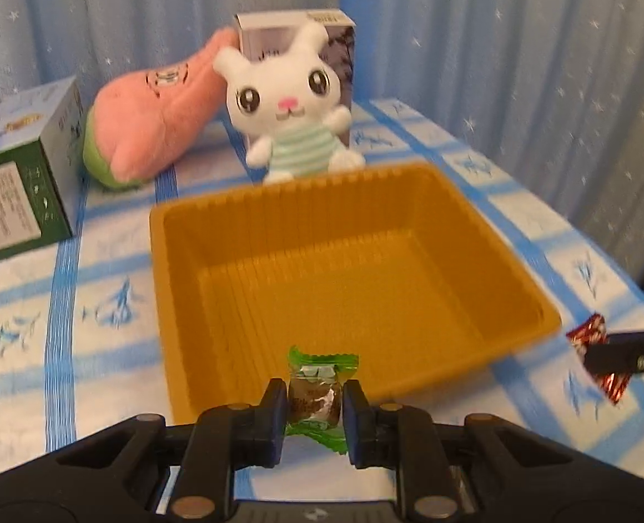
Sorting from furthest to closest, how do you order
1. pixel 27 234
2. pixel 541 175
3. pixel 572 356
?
pixel 541 175 → pixel 27 234 → pixel 572 356

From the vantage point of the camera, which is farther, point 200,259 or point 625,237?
point 625,237

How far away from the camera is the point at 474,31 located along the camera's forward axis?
645 millimetres

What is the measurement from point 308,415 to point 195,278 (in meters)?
0.24

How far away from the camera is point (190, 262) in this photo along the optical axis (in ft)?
1.15

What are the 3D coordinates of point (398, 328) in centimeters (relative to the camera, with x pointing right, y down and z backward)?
(6.3, 5.5, -33.5)

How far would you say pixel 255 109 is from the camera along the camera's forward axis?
404 mm

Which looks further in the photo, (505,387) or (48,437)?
(505,387)

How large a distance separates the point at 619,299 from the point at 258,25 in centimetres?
50.7

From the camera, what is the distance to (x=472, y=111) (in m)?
0.76

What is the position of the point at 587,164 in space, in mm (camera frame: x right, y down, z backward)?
(683, -262, -891)

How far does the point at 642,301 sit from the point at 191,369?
0.47 meters

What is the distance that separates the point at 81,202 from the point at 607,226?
1333mm

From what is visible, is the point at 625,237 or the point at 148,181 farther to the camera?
the point at 625,237

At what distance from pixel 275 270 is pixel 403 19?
0.55m

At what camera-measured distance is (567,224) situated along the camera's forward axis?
46.2cm

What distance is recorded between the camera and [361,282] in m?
0.37

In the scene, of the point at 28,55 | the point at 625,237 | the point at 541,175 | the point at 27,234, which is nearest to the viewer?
the point at 27,234

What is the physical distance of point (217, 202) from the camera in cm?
34.1

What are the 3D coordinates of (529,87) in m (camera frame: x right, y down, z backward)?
(0.405, -0.346, -0.689)

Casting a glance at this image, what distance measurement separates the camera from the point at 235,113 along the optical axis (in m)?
0.42

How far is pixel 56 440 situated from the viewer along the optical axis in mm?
241

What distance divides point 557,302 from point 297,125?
1.052 ft
